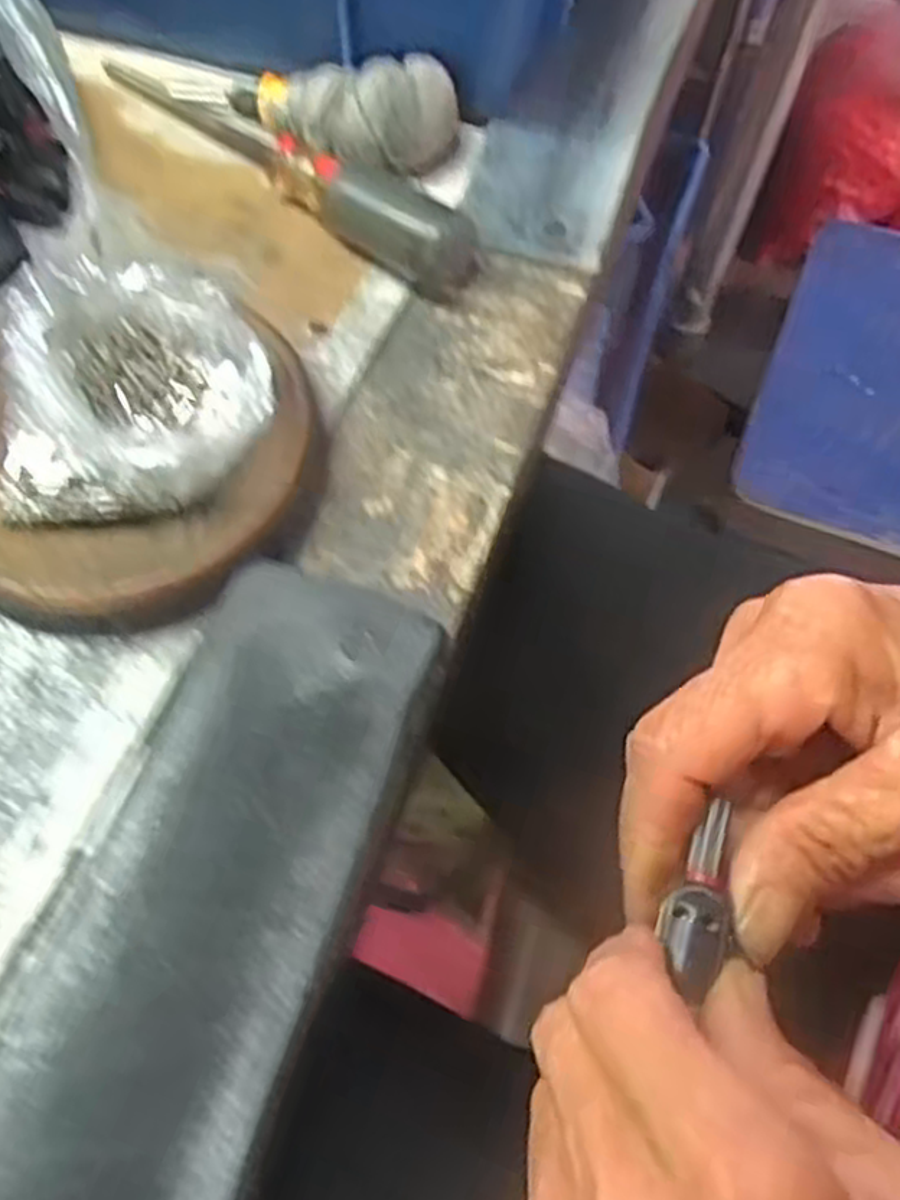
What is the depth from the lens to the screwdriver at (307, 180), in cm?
34.0
